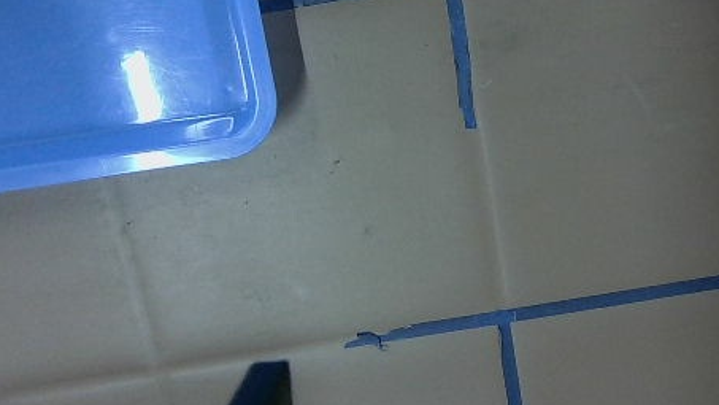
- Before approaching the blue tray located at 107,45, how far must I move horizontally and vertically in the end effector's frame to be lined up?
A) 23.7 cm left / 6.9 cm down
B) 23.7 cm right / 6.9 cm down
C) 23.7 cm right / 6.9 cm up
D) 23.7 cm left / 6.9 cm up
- D
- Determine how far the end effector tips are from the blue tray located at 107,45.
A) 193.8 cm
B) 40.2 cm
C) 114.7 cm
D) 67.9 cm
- B
